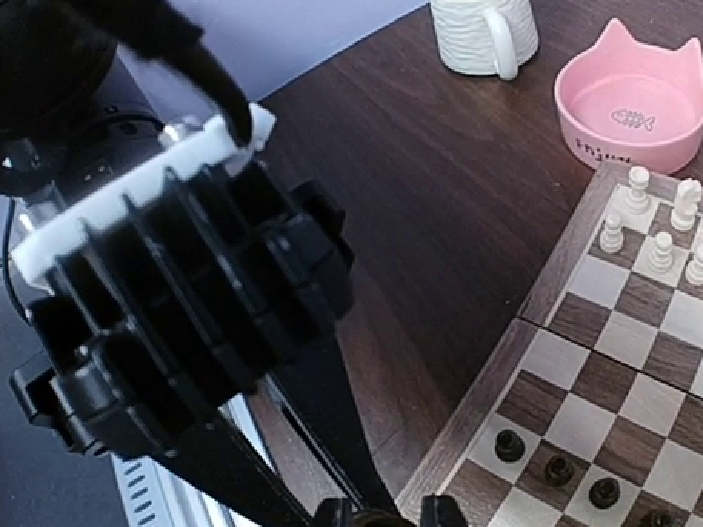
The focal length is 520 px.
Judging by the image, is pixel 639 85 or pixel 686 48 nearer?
pixel 686 48

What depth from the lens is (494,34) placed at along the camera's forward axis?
15.54 inches

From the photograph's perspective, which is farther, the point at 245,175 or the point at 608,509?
the point at 608,509

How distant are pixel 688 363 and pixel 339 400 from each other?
0.223 meters

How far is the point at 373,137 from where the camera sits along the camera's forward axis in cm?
47.2

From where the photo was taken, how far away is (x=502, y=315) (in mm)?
331

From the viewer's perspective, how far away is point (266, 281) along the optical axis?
5.4cm

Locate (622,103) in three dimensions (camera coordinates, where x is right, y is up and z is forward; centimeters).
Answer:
(22.4, 13.2, 37.8)

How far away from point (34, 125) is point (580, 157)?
1.197 feet

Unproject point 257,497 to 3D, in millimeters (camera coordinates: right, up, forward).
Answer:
(-23, -56, 116)

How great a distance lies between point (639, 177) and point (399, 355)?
0.194m

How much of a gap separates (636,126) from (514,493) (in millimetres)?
292

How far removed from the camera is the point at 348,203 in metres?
0.435

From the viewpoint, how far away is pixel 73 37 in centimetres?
11.2

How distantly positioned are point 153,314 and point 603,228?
0.318m

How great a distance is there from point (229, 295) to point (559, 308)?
0.276 meters

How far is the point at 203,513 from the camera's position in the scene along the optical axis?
0.321 m

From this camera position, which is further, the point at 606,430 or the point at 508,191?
the point at 508,191

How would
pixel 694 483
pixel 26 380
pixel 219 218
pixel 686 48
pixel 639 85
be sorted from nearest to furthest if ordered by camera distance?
1. pixel 219 218
2. pixel 26 380
3. pixel 694 483
4. pixel 686 48
5. pixel 639 85

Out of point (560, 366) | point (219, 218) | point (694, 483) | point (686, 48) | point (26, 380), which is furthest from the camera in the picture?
point (686, 48)

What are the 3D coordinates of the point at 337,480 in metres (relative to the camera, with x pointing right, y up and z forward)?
(-0.004, -0.056, 0.127)

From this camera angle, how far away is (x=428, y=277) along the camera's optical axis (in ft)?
1.207

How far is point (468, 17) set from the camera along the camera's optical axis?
1.361ft
